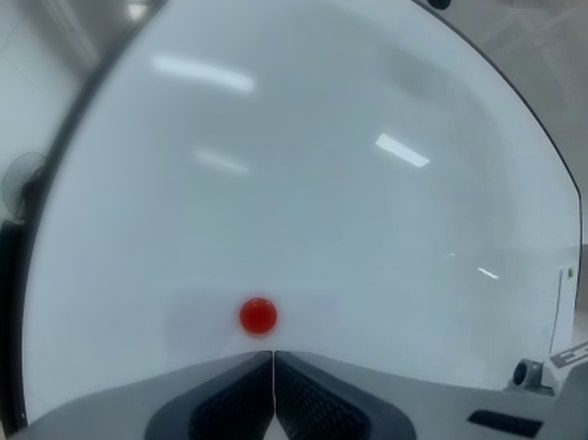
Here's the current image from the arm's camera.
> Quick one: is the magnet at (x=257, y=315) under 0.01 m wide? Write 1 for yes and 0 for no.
0
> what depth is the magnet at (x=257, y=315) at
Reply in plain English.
The z-distance from the camera to the magnet at (x=257, y=315) is 0.176 m.
